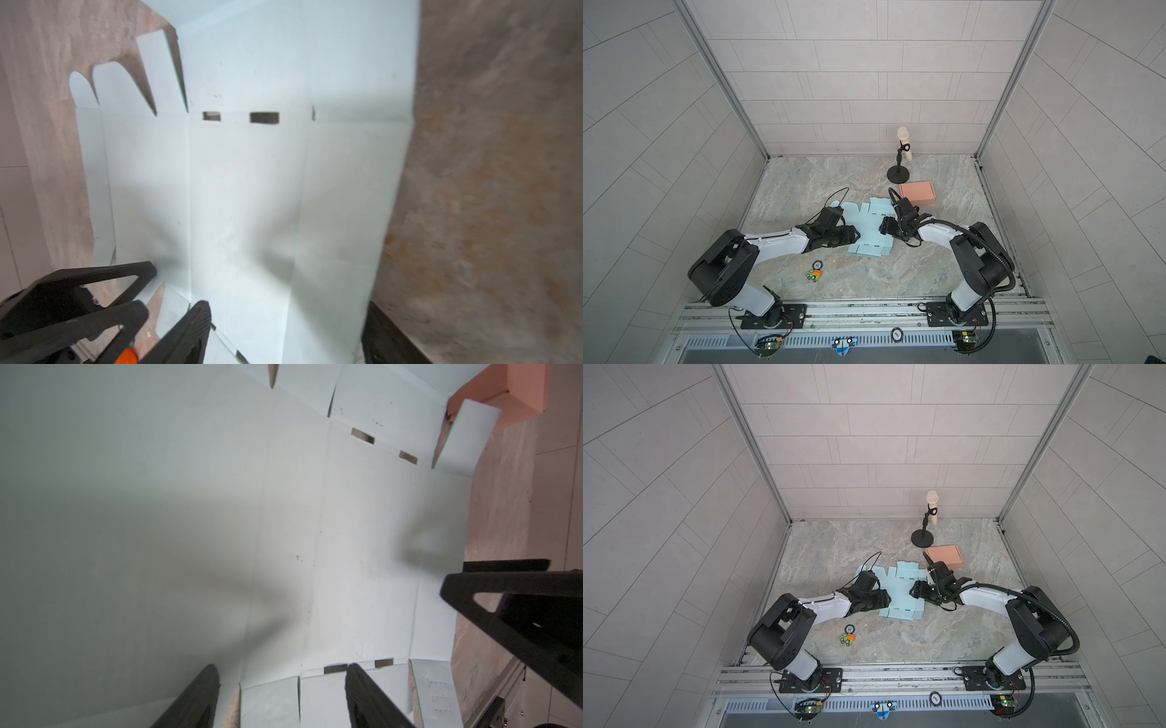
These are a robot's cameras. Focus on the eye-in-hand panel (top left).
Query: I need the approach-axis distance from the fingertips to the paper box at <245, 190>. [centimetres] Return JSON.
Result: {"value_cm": 4.3}
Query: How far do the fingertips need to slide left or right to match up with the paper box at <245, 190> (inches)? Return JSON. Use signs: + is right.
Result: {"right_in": -0.7}
